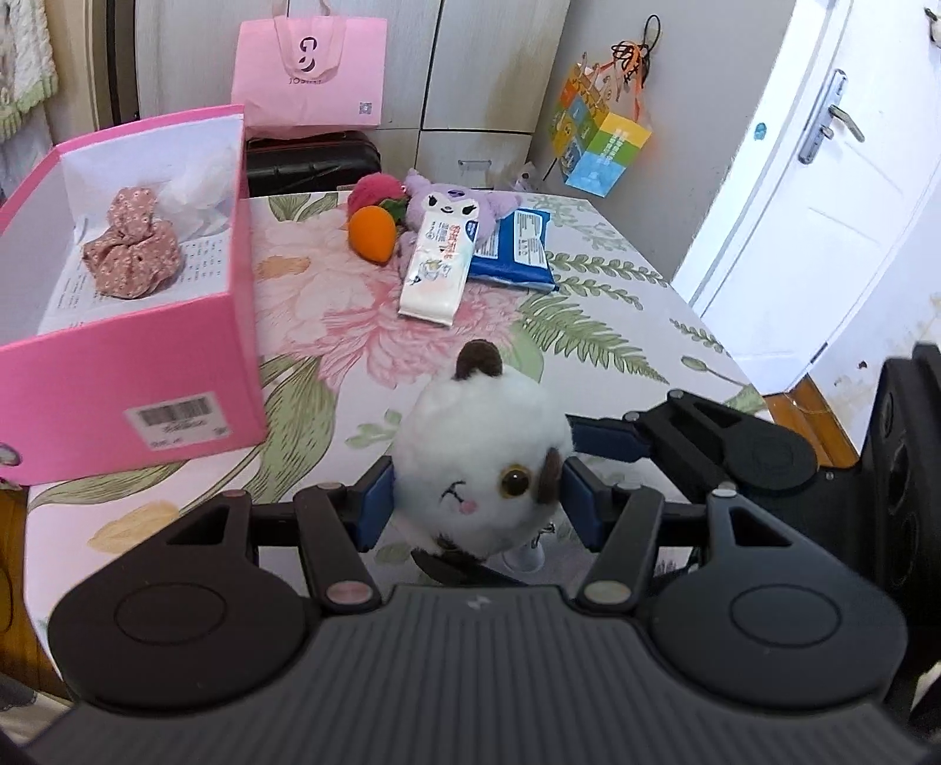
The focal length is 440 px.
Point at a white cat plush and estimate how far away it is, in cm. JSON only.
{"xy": [480, 464], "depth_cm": 13.5}
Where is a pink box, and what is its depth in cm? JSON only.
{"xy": [136, 365], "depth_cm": 14.2}
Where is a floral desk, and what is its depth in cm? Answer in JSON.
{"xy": [618, 329], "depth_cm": 35.8}
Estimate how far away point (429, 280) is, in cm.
30.7
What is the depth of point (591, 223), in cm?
49.1
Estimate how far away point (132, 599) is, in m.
0.045
